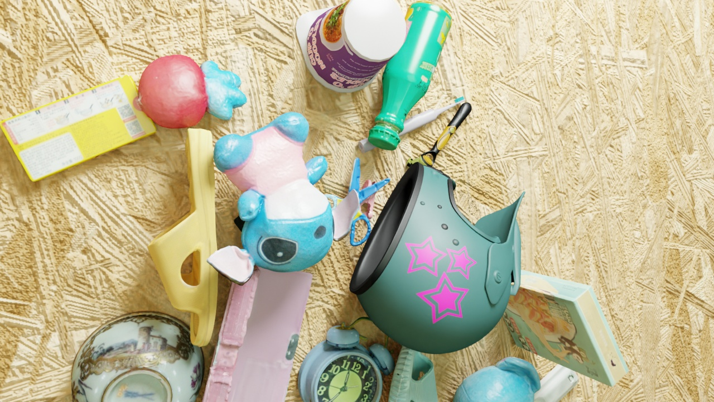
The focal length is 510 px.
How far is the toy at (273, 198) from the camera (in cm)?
62.1
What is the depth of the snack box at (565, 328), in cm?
75.7
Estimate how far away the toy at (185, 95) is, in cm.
63.7
